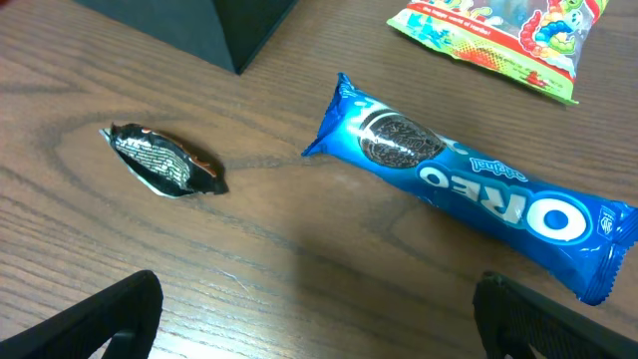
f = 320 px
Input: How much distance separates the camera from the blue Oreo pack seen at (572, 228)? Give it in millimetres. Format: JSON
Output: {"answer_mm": 161}
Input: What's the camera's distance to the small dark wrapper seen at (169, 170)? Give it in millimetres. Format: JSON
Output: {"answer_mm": 189}
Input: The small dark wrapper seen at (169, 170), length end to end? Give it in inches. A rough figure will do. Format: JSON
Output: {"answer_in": 3}
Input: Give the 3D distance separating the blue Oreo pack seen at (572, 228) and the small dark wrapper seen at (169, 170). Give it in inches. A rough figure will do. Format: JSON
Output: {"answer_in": 9}
